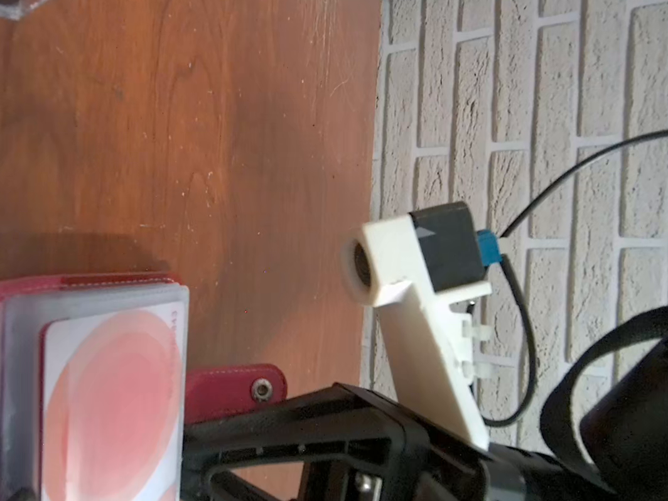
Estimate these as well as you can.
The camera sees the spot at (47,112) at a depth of 10 cm.
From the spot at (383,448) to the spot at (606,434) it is 9 cm.
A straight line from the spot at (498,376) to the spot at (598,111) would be 33 cm long.
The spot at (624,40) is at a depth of 62 cm.
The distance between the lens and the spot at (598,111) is 62 cm.
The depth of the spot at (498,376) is 63 cm.
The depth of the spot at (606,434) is 19 cm.
